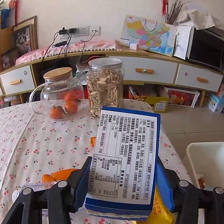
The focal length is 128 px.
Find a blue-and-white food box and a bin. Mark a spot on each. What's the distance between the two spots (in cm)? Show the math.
Blue-and-white food box: pixel (126, 152), depth ≈ 10.4 cm
Bin: pixel (219, 167), depth ≈ 39.5 cm
Difference across the image ≈ 41.4 cm
Depth difference = 39.5 − 10.4 = 29.1 cm
Straight-line distance = √(difference across the image² + depth difference²) = √(41.4² + 29.1²) = 50.6 cm
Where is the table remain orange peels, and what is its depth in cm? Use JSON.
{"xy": [59, 175], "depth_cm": 19.7}
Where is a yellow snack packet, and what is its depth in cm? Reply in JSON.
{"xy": [152, 222], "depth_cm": 15.2}
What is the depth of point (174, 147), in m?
0.702
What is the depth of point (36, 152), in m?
0.250
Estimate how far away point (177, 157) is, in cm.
27.0
